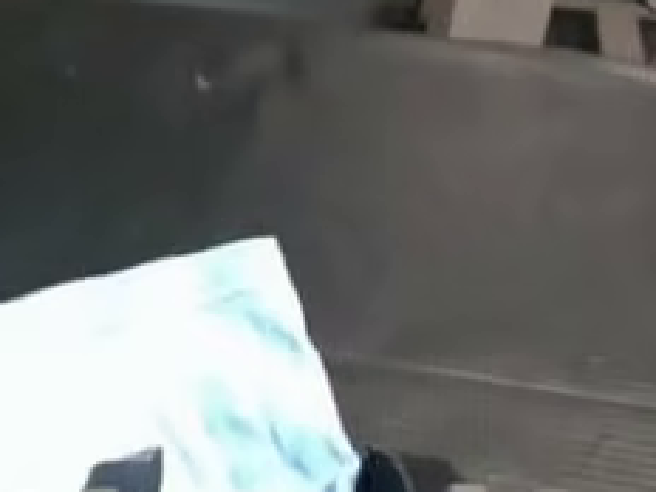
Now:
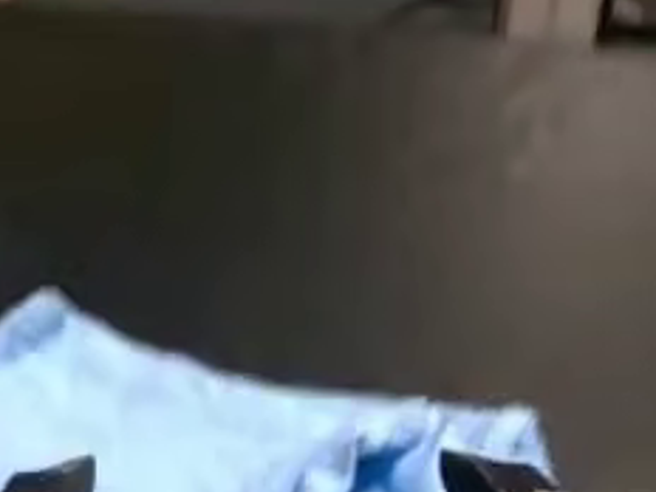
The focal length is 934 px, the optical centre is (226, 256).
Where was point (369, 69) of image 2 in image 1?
[305, 112]
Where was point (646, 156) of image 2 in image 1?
out of view
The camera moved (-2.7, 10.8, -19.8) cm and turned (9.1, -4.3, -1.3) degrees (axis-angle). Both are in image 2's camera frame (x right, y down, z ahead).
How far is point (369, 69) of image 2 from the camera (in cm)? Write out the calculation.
Match in image 1: (305, 112)
Lens distortion: small
Corrected for the turn = (305, 112) rotated by (-9.1, 4.3, 1.3) degrees = (377, 264)
Parallax in y = 264 − 69 = 195 px
Pixels from centre = 264 − 256 = 8 px
Depth = (focal length × move down − pixels from centre × move ahead) / parallax = (934 × 10.8 − 8 × (-19.8)) / 195 = (10087.2 − (-158.4)) / 195 = 10245.6 / 195 = 52.5 cm
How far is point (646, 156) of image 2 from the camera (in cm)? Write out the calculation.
Match in image 1: out of view, so can't triangulate
Estimated depth ≈ 44.1 cm
